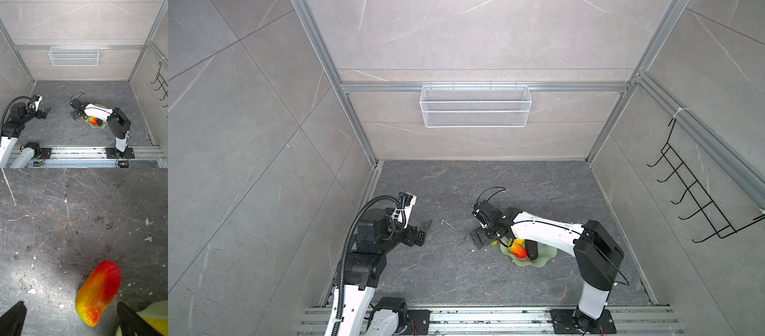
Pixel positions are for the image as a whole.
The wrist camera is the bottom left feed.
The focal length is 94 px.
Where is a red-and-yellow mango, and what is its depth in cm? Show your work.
Location: (99, 293)
Endpoints: (80, 317), (120, 257)
Size in the image = √((120 − 80)² + (317 − 257)²) = 72 px
Physical size ≈ 9.8 cm
Depth = focal length × physical size / size in the image = 94 × 9.8 / 72 = 12.8 cm
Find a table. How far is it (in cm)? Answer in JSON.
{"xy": [44, 226], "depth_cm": 14.3}
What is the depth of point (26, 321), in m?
0.153
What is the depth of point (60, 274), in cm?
14.8
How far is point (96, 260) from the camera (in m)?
0.146
